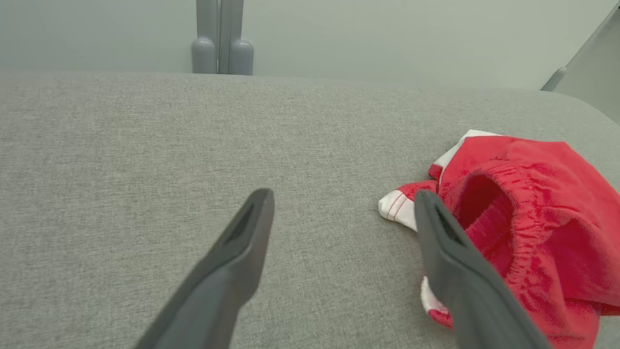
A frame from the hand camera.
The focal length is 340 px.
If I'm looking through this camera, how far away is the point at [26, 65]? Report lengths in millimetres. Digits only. 545
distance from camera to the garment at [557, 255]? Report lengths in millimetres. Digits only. 166
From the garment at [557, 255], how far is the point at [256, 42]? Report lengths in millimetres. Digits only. 593
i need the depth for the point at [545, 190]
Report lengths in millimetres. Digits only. 157
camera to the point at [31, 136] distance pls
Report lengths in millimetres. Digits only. 236
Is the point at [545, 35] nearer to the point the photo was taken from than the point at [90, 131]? No
